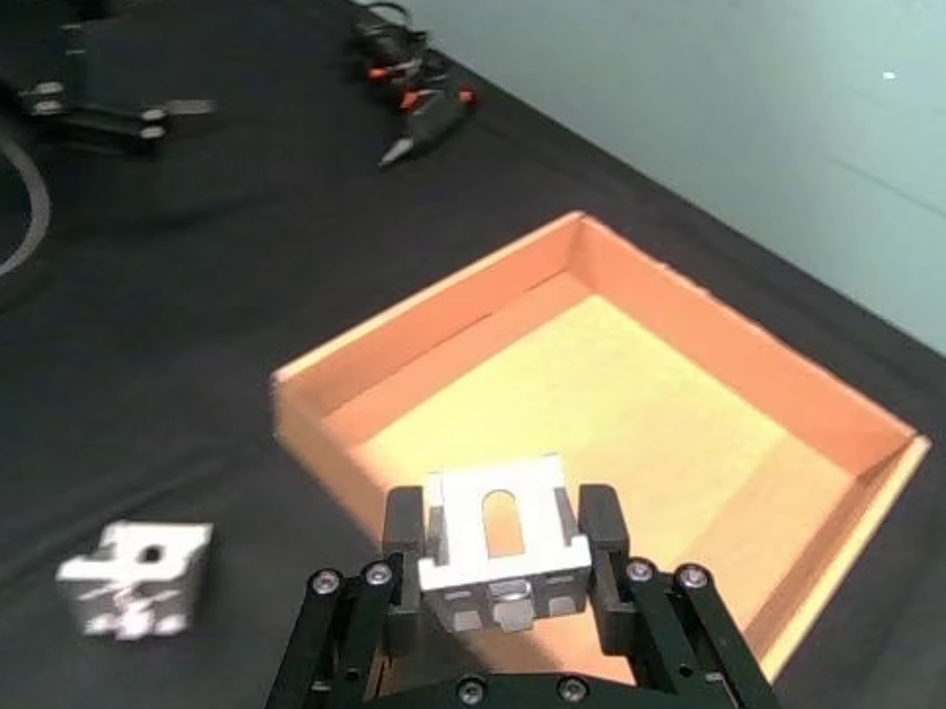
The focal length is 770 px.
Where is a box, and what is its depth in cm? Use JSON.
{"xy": [755, 471], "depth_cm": 35.7}
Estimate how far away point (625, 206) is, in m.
0.51
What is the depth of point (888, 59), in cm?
65.0
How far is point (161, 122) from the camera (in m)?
0.34
